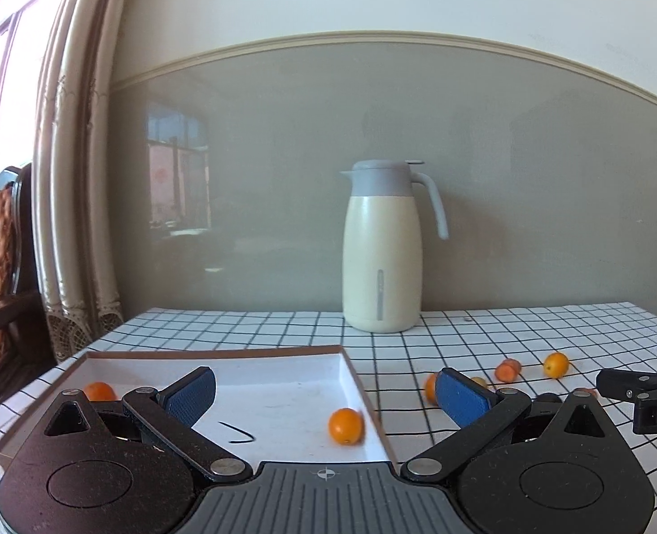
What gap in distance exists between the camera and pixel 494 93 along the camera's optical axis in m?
0.56

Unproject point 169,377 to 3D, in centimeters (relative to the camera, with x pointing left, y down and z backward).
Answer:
(18.9, 12.9, -35.2)

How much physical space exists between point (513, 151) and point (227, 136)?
574 millimetres

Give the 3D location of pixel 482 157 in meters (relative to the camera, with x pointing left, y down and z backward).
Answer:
(-0.300, -0.218, -0.584)

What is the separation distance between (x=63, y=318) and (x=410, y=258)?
0.72m

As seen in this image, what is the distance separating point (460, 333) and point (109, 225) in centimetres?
74.1

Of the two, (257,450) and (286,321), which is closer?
(257,450)

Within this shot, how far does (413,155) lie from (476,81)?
221mm

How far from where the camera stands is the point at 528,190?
1.912 ft

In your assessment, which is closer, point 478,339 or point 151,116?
point 478,339

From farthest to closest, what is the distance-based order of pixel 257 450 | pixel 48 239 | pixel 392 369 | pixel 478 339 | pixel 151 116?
pixel 151 116 → pixel 48 239 → pixel 478 339 → pixel 392 369 → pixel 257 450

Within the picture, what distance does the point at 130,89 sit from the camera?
61.8 centimetres

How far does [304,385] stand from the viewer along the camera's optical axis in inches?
14.47

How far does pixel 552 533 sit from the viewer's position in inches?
1.28

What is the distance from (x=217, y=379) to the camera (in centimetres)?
36.0

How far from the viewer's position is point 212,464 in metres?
0.06

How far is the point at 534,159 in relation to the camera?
0.57 m

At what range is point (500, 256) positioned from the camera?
61.0 cm

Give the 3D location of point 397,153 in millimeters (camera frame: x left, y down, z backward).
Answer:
(-129, -215, -600)

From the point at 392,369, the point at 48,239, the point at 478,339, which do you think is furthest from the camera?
the point at 48,239

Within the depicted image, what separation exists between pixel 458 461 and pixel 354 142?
0.61 m

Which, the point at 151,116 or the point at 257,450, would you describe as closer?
the point at 257,450

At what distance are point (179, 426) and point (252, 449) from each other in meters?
0.22
